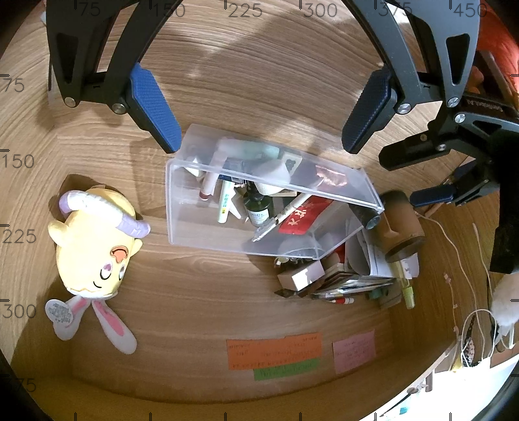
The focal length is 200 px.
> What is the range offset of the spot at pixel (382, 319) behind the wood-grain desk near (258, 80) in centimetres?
My estimate is 26.3 cm.
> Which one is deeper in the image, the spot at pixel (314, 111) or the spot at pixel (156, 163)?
That's the spot at pixel (156, 163).
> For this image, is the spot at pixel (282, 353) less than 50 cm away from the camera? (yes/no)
yes
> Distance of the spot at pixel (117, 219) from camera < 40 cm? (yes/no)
yes
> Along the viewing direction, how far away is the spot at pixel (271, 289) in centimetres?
Roughly 40.2 cm.
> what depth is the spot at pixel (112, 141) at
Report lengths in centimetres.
19.5 cm, roughly.
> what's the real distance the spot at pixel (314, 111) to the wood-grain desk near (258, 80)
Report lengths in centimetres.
It's about 7.2 cm.
